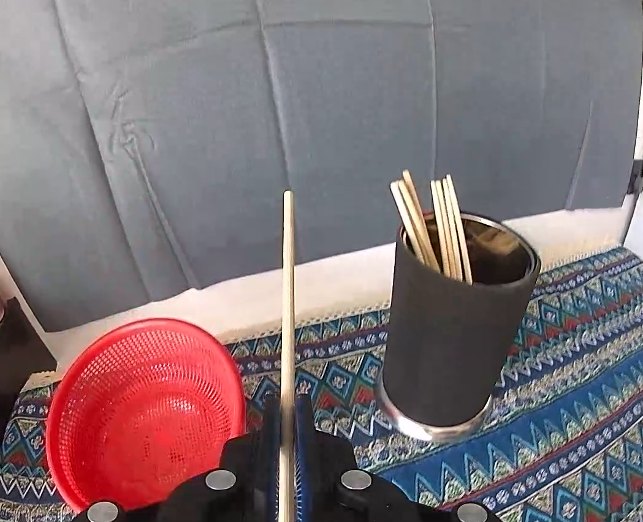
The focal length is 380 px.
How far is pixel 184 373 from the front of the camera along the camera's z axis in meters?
0.32

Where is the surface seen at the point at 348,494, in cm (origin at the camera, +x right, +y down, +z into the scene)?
(0.7, 4.9, 6.9)

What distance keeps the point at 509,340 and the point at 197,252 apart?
366 millimetres

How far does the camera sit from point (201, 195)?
1.374ft

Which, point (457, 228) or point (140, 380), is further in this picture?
point (140, 380)

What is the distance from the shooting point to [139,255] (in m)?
0.43

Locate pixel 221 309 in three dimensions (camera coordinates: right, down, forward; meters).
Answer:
(-0.129, 0.062, 0.473)

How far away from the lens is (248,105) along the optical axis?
382 millimetres

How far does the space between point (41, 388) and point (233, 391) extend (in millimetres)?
279

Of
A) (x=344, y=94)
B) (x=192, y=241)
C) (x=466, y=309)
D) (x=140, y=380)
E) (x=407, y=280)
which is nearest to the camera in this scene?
(x=466, y=309)

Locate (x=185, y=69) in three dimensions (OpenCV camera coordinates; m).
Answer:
(-0.134, -0.205, 0.340)

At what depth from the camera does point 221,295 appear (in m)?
0.49

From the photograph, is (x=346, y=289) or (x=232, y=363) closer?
(x=232, y=363)

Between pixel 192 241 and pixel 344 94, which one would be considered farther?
pixel 192 241

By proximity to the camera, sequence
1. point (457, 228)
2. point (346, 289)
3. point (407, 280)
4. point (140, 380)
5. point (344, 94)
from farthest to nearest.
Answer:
1. point (346, 289)
2. point (344, 94)
3. point (140, 380)
4. point (457, 228)
5. point (407, 280)

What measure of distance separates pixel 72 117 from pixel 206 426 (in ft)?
1.14

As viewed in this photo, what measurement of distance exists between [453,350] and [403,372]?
0.06 metres

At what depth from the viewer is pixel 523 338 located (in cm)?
39.1

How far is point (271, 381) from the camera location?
1.174ft

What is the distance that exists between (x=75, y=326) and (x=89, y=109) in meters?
0.30

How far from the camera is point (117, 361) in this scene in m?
0.30

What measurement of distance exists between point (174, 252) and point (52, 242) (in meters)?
0.16

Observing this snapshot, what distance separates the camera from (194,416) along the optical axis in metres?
0.30
